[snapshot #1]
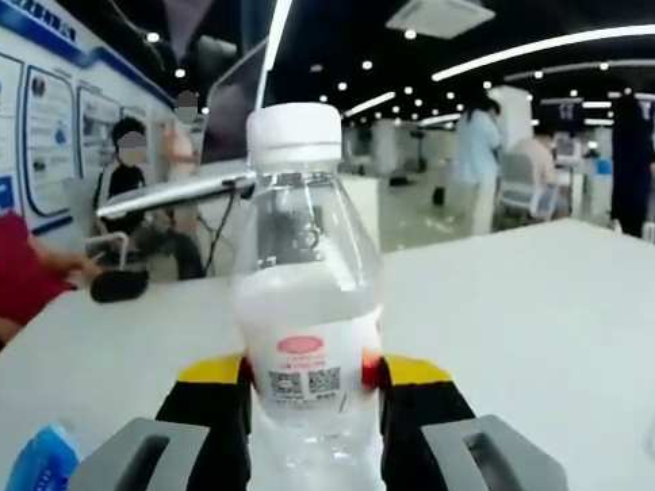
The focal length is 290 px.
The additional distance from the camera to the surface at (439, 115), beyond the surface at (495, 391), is 157.3 inches.
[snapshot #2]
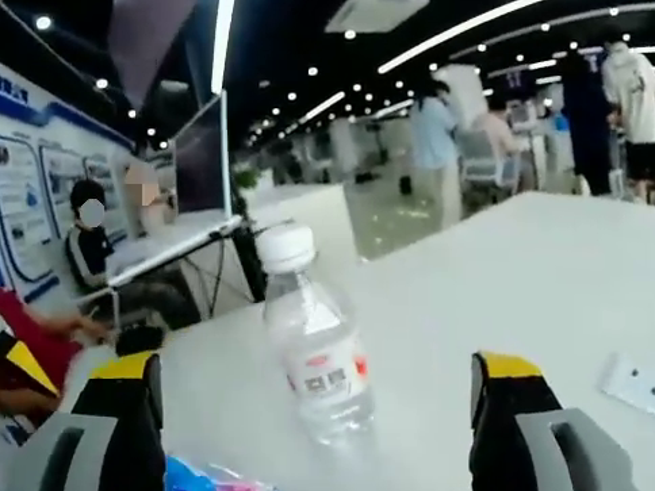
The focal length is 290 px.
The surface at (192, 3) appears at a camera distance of 11.1 inches.
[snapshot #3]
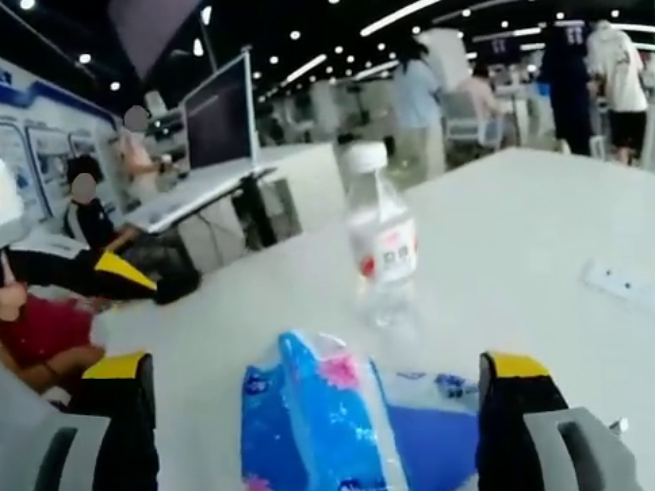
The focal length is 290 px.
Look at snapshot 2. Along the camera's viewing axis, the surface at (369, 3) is 83.0 inches out.
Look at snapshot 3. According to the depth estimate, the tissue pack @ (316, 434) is 5.3 inches from the camera.
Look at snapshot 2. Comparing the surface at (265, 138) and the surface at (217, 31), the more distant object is the surface at (265, 138).
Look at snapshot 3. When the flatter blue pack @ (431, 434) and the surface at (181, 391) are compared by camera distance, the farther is the surface at (181, 391).
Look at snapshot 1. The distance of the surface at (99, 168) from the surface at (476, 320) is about 121.7 inches.
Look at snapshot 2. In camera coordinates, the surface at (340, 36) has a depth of 117.7 inches.
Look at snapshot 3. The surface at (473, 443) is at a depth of 5.3 inches.
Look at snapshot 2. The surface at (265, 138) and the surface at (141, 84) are 160.9 inches apart.
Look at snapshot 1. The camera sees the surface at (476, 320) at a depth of 9.9 inches.
